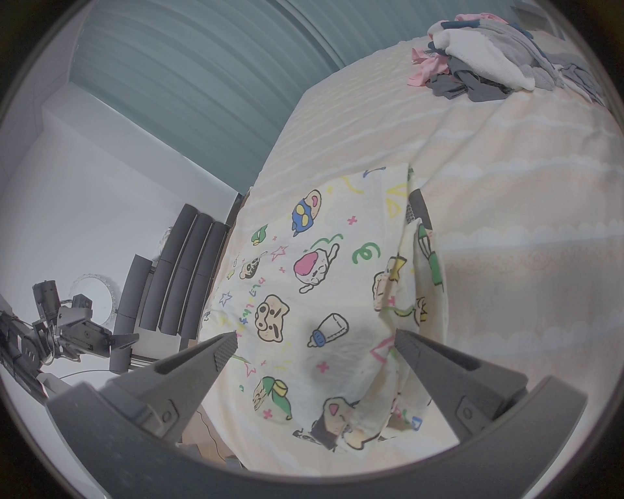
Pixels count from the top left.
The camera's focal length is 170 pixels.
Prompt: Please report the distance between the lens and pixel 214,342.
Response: Close to 7.2 cm.

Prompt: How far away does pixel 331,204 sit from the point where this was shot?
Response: Around 14.3 cm.

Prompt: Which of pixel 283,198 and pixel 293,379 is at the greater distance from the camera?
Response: The farther one is pixel 283,198.

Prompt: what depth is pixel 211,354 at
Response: Close to 6.4 cm.

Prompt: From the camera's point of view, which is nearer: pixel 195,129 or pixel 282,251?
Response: It's pixel 282,251.

